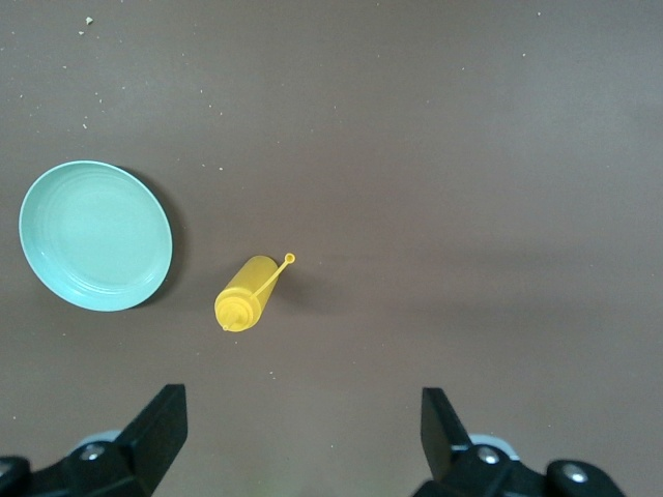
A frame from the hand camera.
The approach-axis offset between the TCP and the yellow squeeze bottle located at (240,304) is 22.9 centimetres.
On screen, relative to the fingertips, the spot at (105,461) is lower.
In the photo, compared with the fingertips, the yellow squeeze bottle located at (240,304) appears higher.
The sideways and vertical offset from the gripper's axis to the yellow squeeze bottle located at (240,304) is 7.8 centimetres left and 2.0 centimetres down.
